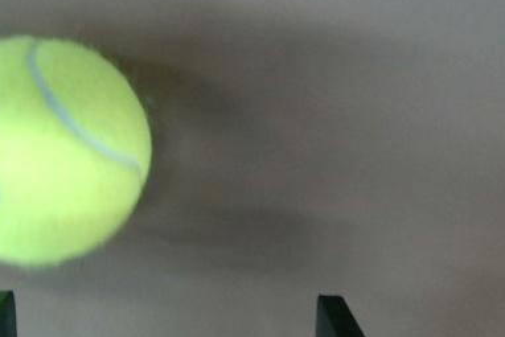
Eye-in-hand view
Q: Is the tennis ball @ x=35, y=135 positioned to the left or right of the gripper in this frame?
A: Left.
